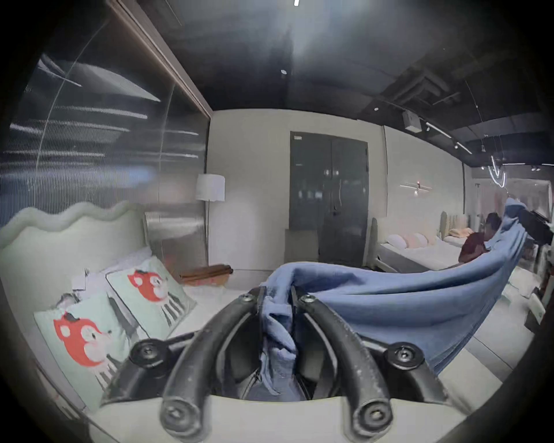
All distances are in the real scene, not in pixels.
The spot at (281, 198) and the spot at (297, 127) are 4.1 feet apart.
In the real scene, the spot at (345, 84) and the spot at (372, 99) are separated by 1.8 feet, point to point.
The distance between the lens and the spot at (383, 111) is 8.0 feet.
